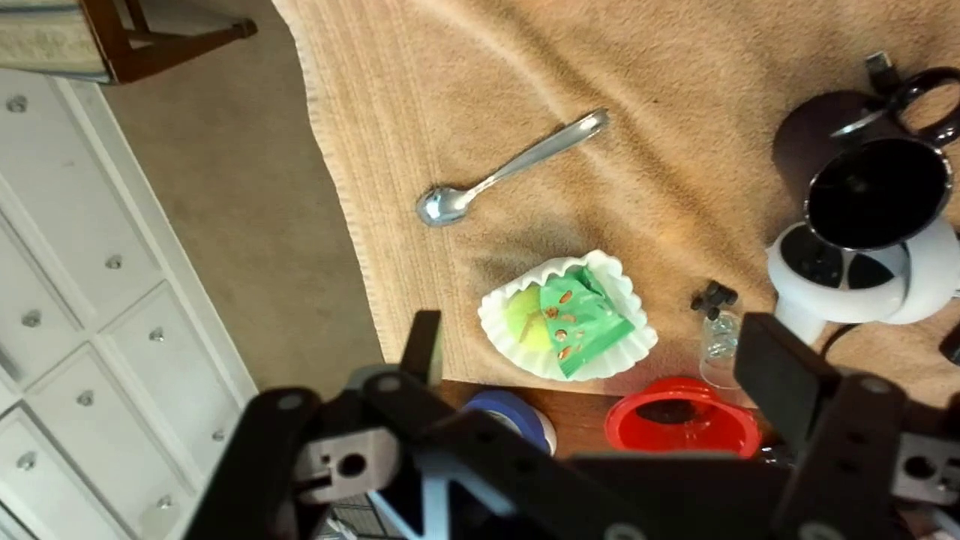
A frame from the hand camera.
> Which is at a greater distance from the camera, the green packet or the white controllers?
The green packet
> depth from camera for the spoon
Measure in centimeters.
48.2cm
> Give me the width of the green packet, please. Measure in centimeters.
6.6cm
